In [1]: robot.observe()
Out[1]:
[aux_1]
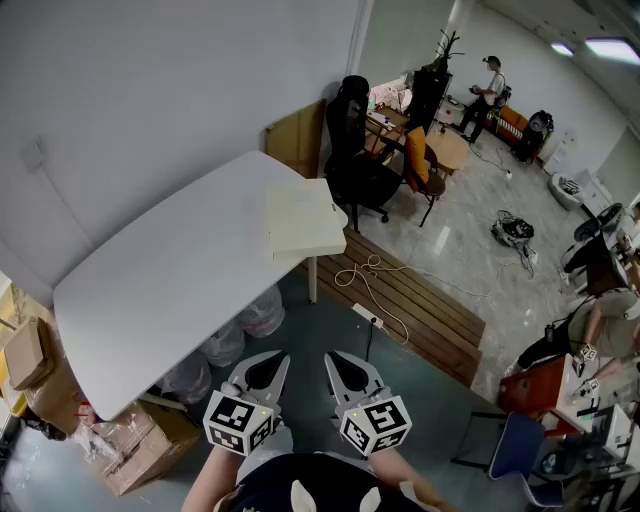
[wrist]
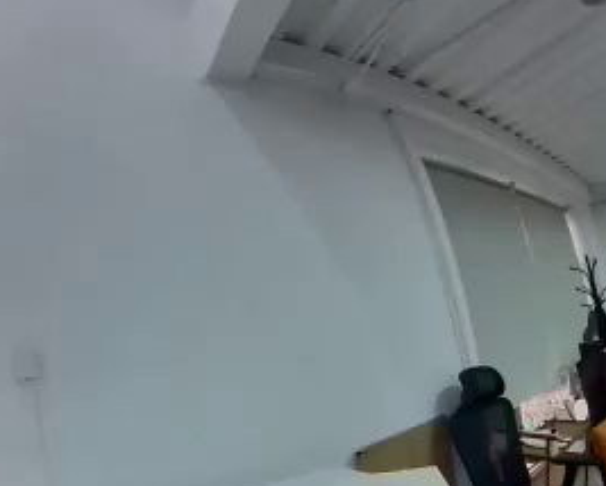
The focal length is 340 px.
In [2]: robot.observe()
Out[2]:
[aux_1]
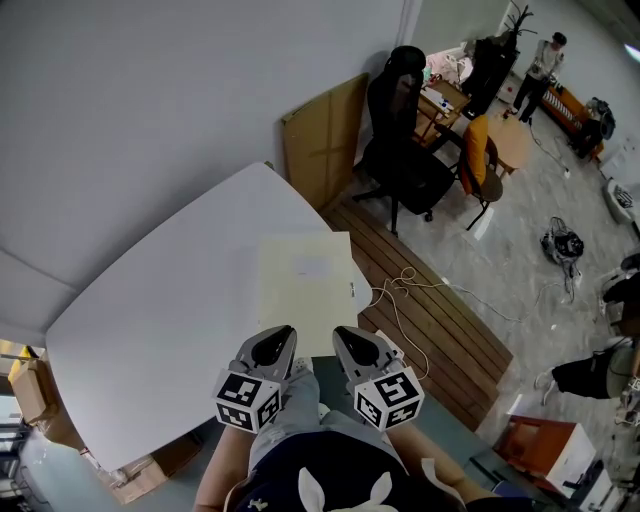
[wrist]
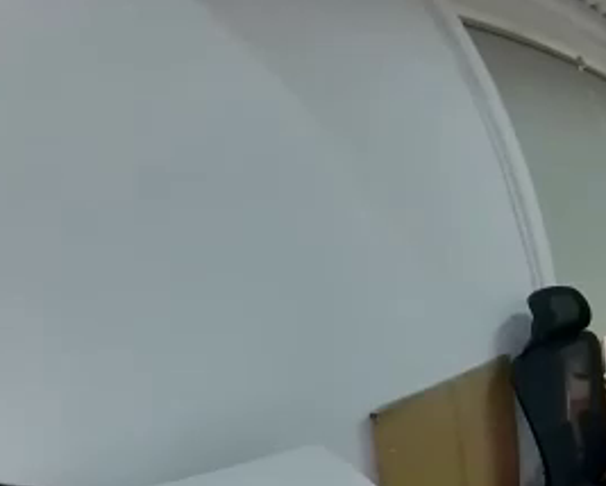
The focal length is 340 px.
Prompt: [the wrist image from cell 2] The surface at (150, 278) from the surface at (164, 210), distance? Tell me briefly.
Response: It comes to 0.6 ft.

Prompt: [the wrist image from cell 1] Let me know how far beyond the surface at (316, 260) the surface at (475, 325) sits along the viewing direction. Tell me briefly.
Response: That's about 2.6 ft.

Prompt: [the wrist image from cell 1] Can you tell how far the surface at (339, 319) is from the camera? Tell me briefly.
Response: 4.5 ft.

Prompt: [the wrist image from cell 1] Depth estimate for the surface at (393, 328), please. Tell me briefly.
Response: It's about 5.0 ft away.

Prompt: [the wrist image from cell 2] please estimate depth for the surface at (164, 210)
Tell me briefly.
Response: 2.6 ft.

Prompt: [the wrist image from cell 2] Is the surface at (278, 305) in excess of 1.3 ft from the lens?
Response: yes

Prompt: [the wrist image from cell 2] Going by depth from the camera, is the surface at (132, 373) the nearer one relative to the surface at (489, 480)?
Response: yes

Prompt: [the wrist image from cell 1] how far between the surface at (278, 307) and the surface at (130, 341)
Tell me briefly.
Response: I get 1.8 ft.

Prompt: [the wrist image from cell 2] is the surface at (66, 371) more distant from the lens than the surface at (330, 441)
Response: no

